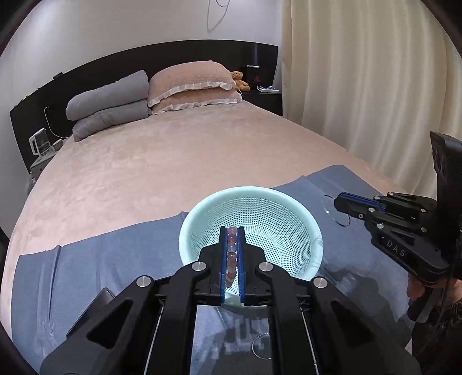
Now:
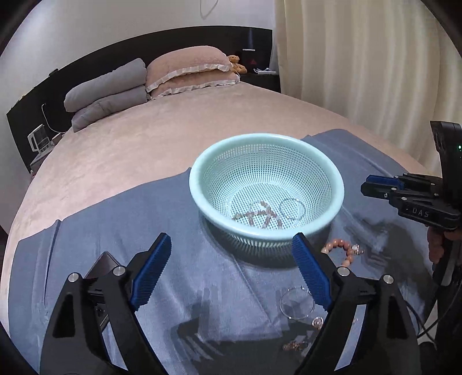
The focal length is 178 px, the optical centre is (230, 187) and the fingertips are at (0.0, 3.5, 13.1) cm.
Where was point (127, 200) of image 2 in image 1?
[125, 237]
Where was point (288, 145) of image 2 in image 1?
[277, 200]
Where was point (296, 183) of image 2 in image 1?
[281, 236]
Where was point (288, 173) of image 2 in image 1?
[275, 224]
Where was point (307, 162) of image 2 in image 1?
[292, 217]
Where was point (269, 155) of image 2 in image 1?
[259, 207]
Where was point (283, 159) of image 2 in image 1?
[271, 212]
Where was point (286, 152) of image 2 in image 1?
[274, 206]
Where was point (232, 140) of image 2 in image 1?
[224, 194]
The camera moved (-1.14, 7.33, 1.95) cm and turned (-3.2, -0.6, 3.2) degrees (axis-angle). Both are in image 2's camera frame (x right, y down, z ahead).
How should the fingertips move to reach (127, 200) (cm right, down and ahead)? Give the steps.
In image 1: (125, 237)
Lens distortion: too large to triangulate
Estimated depth: about 29.3 cm
Right of the camera: about -19.1 cm
Down from the camera: about 2.3 cm
From the fingertips = (right, down, depth) - fingertips = (-19.1, 2.3, 29.3) - (0.0, 3.5, 13.1) = (-19.1, -1.2, 16.2) cm
Between the fingers? no
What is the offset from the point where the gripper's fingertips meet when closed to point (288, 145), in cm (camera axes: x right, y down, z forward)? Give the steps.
In image 1: (277, 200)
Lens distortion: too large to triangulate
Estimated depth: about 28.6 cm
Right of the camera: about 9.9 cm
Down from the camera: about -7.2 cm
From the fingertips = (right, down, depth) - fingertips = (9.9, -7.2, 28.6) - (0.0, 3.5, 13.1) = (9.9, -10.7, 15.5) cm
Between the fingers? no
